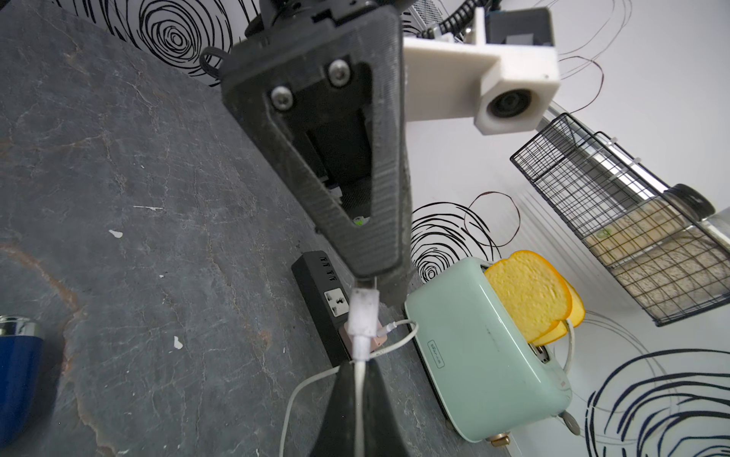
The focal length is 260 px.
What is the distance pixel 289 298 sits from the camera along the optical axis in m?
0.337

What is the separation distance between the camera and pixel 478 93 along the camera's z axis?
5.20 inches

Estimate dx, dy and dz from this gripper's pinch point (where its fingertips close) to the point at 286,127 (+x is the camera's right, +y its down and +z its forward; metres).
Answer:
(-0.027, -0.086, 0.001)

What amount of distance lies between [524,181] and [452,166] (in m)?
0.173

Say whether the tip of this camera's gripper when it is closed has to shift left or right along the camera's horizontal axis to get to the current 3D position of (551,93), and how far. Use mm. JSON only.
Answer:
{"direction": "right", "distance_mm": 94}

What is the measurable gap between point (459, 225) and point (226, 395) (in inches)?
22.23

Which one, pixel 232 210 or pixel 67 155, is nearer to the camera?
pixel 67 155

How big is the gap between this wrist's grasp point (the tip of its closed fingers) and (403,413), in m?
0.324

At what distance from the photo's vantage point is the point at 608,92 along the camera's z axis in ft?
1.546

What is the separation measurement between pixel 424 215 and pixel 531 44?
0.594 meters

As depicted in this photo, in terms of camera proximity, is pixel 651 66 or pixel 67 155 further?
pixel 651 66

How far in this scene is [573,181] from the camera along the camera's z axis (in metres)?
0.464

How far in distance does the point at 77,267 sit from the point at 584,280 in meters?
0.693

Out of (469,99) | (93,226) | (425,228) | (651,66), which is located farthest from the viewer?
(425,228)

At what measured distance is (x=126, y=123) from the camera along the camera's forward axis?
32.5 cm

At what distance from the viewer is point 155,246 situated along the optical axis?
263mm

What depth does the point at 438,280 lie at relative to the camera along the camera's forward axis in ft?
1.468

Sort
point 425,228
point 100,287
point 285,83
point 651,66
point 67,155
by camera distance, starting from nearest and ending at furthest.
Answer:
point 285,83 → point 100,287 → point 67,155 → point 651,66 → point 425,228

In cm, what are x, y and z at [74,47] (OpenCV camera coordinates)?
(-37.9, -22.5, 34.1)

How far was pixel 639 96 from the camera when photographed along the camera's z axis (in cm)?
44.2

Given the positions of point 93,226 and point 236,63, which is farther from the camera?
point 93,226

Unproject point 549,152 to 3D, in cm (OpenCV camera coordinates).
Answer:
(37.1, -13.5, 49.5)

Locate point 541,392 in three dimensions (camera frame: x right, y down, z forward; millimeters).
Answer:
(230, 192, 320)

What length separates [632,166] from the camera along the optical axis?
1.353ft

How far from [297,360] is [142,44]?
598 mm

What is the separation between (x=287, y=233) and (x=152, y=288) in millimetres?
190

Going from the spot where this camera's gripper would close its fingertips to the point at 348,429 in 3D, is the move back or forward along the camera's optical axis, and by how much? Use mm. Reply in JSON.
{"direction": "back", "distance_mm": 31}
